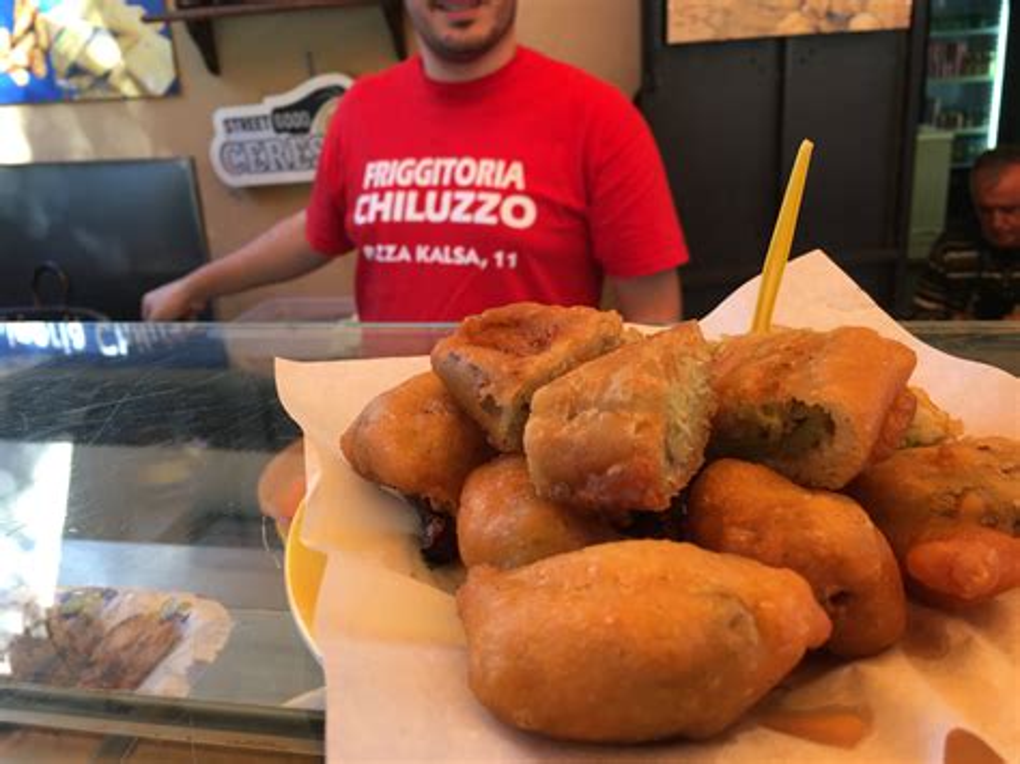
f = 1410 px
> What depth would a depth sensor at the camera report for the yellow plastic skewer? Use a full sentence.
Along the camera's viewing axis, the yellow plastic skewer is 490 mm out.
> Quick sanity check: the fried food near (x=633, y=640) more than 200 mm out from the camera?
yes
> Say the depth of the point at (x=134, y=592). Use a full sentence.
The estimated depth of the point at (x=134, y=592) from the camera is 433 mm.
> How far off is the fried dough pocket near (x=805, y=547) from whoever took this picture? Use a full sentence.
From where the picture was taken, the fried dough pocket near (x=805, y=547) is about 372 mm away.
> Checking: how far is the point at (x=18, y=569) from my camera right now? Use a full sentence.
Along the camera's viewing axis, the point at (x=18, y=569) is 449 mm out.
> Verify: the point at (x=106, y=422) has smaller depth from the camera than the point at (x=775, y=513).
no
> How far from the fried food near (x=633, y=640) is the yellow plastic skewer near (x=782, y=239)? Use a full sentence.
The straight-line distance between the yellow plastic skewer near (x=782, y=239) and the fried food near (x=633, y=640) is 199 mm.
